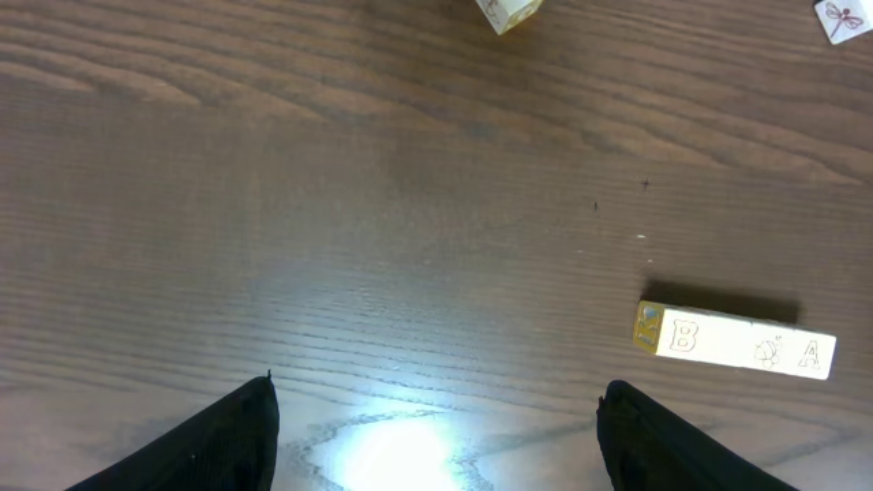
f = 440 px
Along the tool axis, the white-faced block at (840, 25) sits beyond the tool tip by 25 centimeters.
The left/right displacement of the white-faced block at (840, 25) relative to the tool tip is 26 centimeters to the right.
